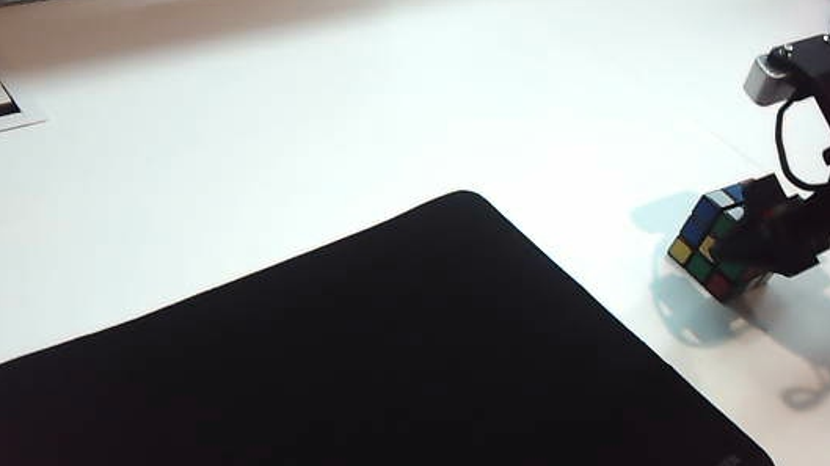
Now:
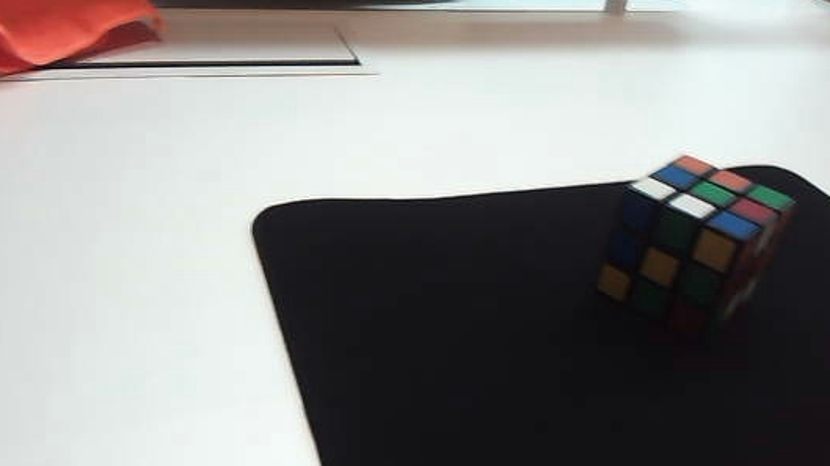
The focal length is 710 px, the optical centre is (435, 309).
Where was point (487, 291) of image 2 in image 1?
[204, 440]
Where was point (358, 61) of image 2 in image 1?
[15, 105]
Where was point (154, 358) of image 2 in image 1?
out of view
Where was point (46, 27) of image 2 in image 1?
out of view
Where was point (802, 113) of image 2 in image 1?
[488, 101]
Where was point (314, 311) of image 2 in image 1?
out of view
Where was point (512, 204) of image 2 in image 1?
[219, 308]
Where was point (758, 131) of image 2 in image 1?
[449, 137]
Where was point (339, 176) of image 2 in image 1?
[22, 310]
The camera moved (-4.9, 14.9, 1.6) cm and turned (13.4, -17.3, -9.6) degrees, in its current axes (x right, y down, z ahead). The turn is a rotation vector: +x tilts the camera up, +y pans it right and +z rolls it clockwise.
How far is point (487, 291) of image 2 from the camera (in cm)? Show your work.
Same point in image 1: (204, 440)
Lens distortion: small
With the camera's turn undone = (204, 440) rotated by (-13.4, 17.3, 9.6) degrees = (386, 586)
Disparity in y = 586 - 291 = 295 px
Pixels from centre = 586 - 309 = 277 px
Depth = (focal length * move down - pixels from centre * move ahead) / disparity = (710 * 14.9 - 277 * 1.6) / 295 = (10579 - 443.2) / 295 = 10135.8 / 295 = 34.4 cm
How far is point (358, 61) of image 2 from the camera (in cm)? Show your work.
Same point in image 1: (15, 105)
Lens distortion: small
With the camera's turn undone = (15, 105) rotated by (-13.4, 17.3, 9.6) degrees = (298, 249)
Disparity in y = 249 - 61 = 188 px
Pixels from centre = 249 - 309 = -60 px
Depth = (focal length * move down - pixels from centre * move ahead) / disparity = (710 * 14.9 - (-60) * 1.6) / 188 = (10579 - (-96)) / 188 = 10675 / 188 = 56.8 cm
